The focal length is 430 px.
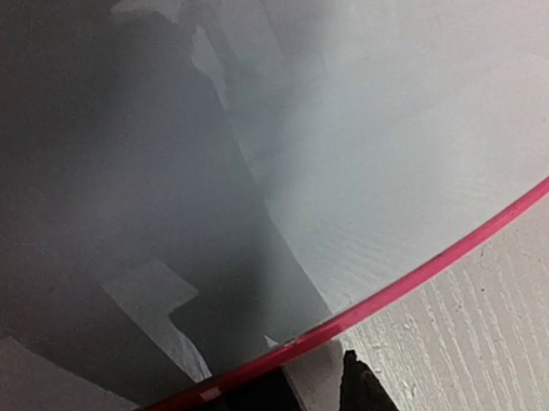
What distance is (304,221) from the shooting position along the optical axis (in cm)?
7.4

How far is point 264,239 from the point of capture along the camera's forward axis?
0.073 meters

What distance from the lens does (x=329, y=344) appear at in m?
0.108

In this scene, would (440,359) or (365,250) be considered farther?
(440,359)

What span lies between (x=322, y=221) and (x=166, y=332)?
0.036 metres

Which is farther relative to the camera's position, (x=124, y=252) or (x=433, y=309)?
(x=433, y=309)

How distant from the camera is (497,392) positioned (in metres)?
0.109

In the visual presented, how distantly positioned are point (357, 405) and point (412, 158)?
0.051 m

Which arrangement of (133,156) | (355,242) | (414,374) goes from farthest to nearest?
(414,374) → (355,242) → (133,156)

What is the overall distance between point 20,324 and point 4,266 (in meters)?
0.014

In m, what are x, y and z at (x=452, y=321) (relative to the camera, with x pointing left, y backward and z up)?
(-0.050, -0.111, -0.034)

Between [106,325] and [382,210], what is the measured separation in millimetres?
56

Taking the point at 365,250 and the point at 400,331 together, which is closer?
the point at 365,250

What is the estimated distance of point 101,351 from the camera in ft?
0.243

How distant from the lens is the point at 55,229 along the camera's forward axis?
0.059 m

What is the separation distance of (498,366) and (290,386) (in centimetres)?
6.6

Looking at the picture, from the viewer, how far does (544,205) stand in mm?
118

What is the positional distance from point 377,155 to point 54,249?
5.6 centimetres

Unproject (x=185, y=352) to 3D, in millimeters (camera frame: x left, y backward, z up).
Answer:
(18, -82, -30)

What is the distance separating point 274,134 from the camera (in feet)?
0.207

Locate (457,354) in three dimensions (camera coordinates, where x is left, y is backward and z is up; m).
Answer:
(-0.051, -0.110, -0.044)

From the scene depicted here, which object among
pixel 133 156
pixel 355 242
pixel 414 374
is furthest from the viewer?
pixel 414 374

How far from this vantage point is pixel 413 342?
0.109 metres
